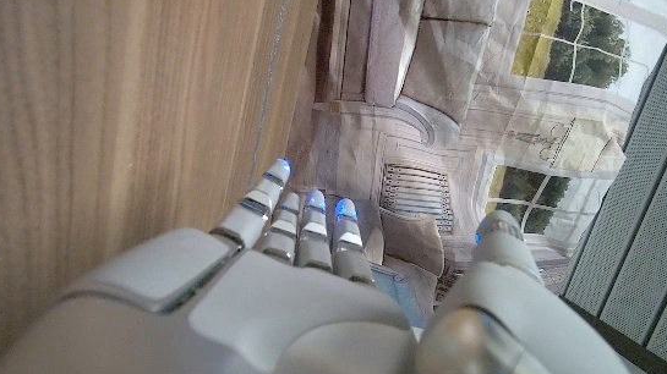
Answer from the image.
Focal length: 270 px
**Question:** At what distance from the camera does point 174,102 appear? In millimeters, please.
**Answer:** 200 millimeters

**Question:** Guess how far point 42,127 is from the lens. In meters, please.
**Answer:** 0.118 meters

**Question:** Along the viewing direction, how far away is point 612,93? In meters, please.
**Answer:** 0.591 meters

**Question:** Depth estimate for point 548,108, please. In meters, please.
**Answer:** 0.594 meters

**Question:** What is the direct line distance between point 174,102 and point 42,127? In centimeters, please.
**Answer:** 8.9 centimeters

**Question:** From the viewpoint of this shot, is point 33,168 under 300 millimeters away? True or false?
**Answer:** True

